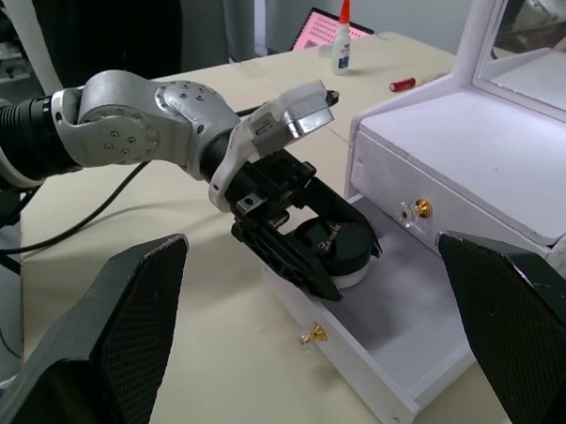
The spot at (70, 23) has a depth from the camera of 84.5 cm.
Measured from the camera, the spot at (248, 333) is 28.8 cm away.
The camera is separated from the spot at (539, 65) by 36.3 cm.
